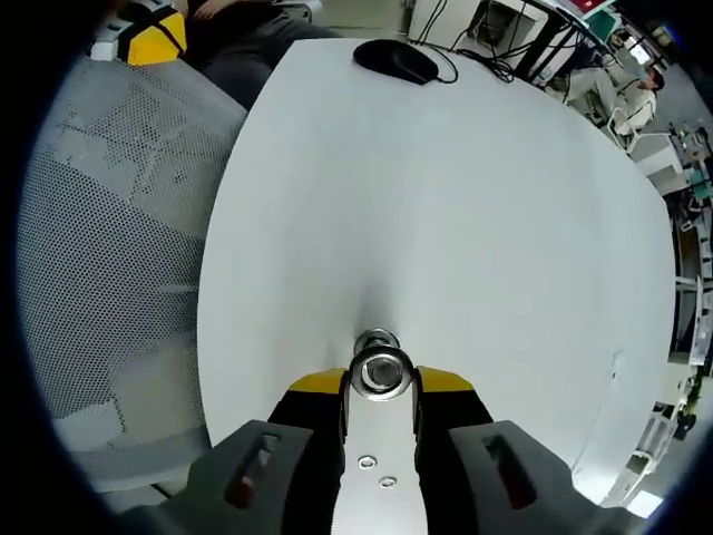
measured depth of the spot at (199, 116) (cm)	16.6
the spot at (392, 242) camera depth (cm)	20.4
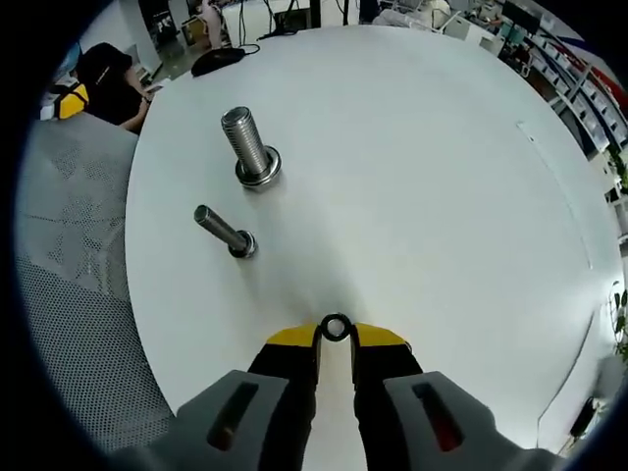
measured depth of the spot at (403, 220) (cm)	14.7
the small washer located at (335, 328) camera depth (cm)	12.2
